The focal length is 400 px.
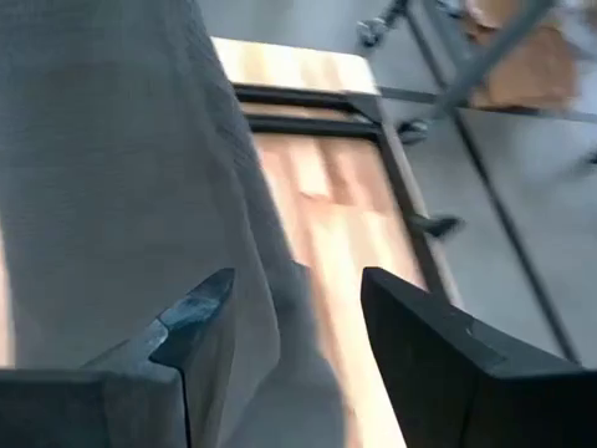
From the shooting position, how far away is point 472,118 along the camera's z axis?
2.11m

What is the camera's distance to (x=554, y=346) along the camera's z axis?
1.57 m

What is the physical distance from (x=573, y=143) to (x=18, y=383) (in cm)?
277.3

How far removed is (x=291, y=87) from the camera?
62.5cm

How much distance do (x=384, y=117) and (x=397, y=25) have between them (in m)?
1.92

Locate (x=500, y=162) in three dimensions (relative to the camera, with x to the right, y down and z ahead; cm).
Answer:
(96.1, -29.6, 201.5)

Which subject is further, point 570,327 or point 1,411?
point 570,327

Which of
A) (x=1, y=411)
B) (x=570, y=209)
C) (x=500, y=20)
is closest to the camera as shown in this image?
(x=1, y=411)

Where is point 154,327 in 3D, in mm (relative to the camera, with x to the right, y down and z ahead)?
(-26, 18, 70)

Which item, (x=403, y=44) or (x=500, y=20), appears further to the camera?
(x=403, y=44)

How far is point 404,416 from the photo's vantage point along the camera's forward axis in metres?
0.09

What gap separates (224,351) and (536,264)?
193.9cm

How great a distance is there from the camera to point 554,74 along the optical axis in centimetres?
163.2

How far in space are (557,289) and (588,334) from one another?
0.620 ft

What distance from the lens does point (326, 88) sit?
0.66 metres

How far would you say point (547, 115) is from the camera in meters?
2.37

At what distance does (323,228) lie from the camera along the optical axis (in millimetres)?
530
